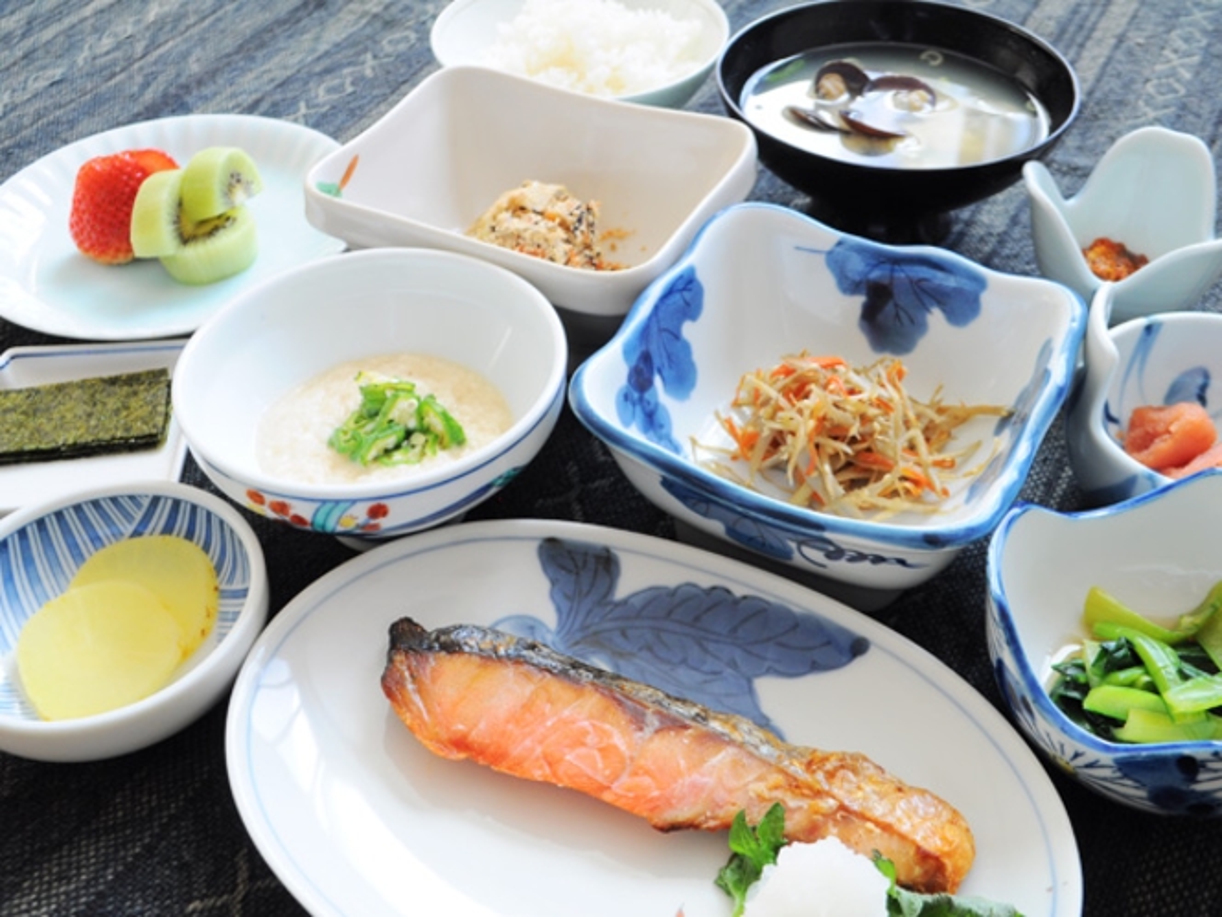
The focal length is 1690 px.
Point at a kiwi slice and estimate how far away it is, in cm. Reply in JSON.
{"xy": [214, 247], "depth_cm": 53.9}
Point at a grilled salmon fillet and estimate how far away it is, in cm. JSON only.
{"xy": [657, 752], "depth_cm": 39.0}
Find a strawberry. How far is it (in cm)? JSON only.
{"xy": [111, 201], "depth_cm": 54.6}
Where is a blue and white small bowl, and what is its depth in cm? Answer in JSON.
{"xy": [856, 323], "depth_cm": 49.2}
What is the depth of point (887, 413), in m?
0.46
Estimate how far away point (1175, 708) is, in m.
0.38
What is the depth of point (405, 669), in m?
0.40
